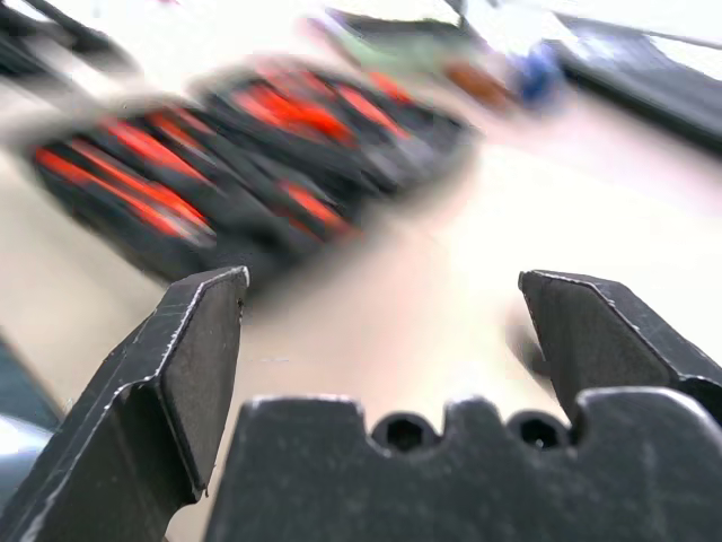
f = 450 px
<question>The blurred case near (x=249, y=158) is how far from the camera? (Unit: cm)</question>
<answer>33.6</answer>
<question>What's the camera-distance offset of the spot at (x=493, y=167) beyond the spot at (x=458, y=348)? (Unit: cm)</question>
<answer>16.4</answer>
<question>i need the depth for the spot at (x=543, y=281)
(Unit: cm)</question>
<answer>9.6</answer>
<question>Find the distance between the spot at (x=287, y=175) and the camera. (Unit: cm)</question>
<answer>32.6</answer>
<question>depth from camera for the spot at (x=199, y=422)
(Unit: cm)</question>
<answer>6.9</answer>
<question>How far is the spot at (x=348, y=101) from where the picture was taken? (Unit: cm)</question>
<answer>42.3</answer>
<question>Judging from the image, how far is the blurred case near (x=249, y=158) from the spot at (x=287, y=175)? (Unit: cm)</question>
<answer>3.5</answer>
